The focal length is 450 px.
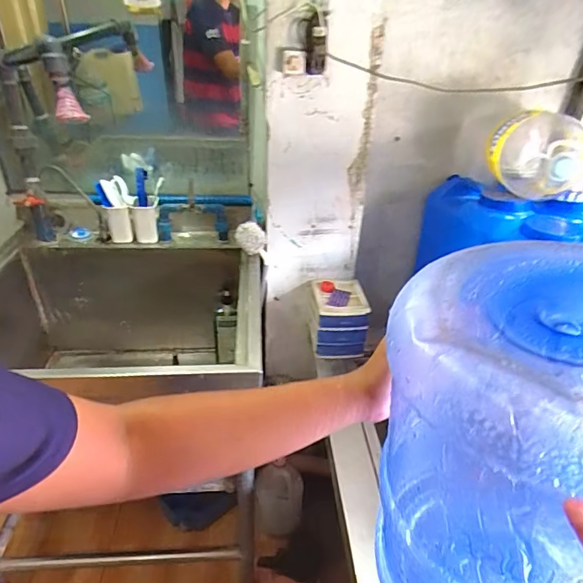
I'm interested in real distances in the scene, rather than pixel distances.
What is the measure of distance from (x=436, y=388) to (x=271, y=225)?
3.020 ft

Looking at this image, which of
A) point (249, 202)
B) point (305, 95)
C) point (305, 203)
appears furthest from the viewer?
point (249, 202)

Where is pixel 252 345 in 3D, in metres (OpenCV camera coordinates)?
(-0.113, 0.157, 1.305)

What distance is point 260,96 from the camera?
3.903ft

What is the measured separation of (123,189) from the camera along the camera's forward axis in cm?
121.7

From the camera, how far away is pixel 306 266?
1212 mm

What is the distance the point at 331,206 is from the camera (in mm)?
1145

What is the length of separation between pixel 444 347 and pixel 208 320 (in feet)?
3.713

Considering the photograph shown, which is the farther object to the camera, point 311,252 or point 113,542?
point 113,542

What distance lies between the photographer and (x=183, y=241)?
50.21 inches

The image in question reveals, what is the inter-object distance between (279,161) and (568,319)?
0.827 metres

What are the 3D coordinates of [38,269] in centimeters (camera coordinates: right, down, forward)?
(-70.1, -6.1, 123.6)

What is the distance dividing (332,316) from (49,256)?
79.0cm

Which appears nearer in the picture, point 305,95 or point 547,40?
point 305,95

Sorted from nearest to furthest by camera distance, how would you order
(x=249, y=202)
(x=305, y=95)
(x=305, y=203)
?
(x=305, y=95)
(x=305, y=203)
(x=249, y=202)

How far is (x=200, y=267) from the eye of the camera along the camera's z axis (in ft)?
4.224

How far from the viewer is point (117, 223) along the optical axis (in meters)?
1.227

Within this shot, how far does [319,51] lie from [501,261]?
746mm

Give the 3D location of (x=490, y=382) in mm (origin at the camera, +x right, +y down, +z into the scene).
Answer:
(121, 55, 271)

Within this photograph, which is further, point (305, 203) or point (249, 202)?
point (249, 202)

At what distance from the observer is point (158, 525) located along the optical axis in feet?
4.474

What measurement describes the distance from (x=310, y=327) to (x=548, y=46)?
3.248ft

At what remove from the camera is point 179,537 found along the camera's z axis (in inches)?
53.91
